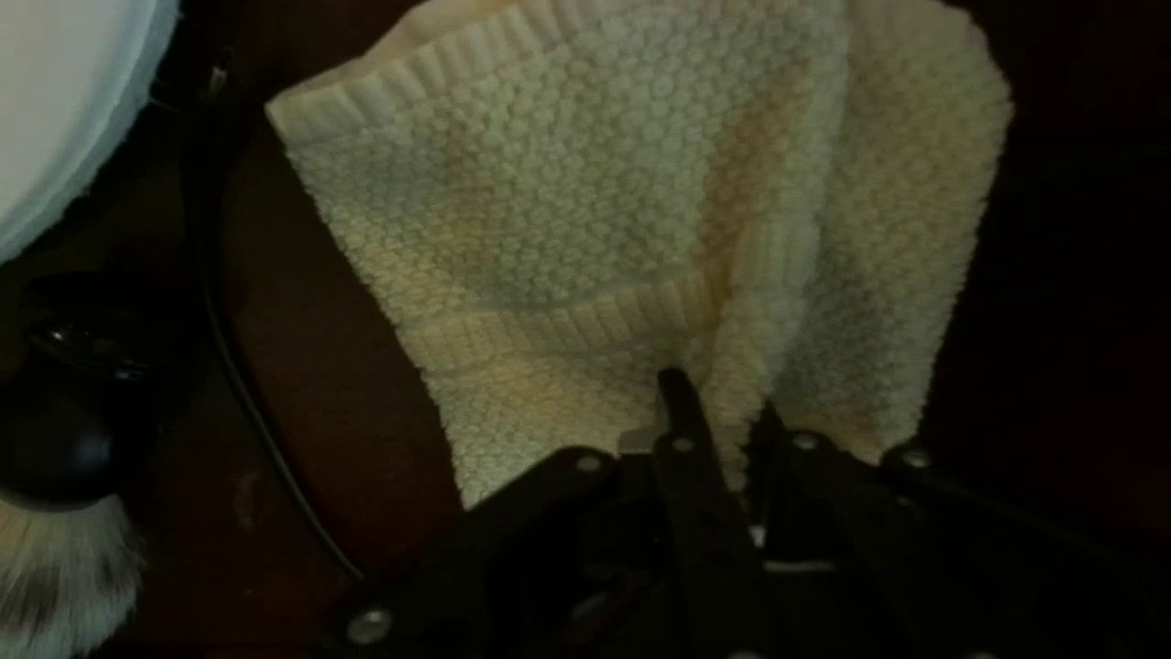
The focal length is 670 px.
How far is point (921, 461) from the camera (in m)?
0.119
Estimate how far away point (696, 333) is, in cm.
16.3
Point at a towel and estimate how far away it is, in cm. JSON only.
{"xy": [566, 201], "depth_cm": 15.3}
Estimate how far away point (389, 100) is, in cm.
14.4
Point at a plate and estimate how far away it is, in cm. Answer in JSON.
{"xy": [64, 101], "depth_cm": 13.3}
